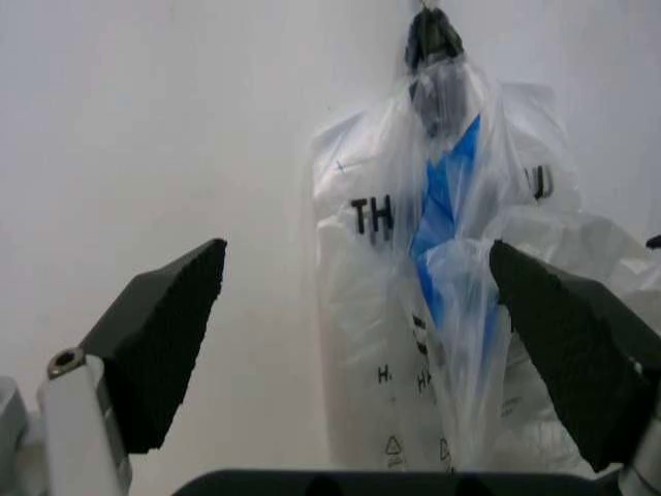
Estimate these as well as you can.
Q: Estimate how far from the lens the spot at pixel (626, 174) is.
A: 517 millimetres
Q: Estimate how far from the lens the spot at pixel (19, 285) is.
A: 336 millimetres
Q: Estimate how far from the lens the spot at pixel (622, 60) is.
A: 490 millimetres
Q: Estimate how far from the lens the spot at pixel (254, 335) is.
A: 402 millimetres
Q: Estimate how far from the lens the spot at pixel (295, 405) is.
A: 425 millimetres
Q: Estimate how far from the lens the spot at pixel (303, 262) is.
A: 406 millimetres
Q: Say the depth of the spot at pixel (589, 80).
A: 478 millimetres
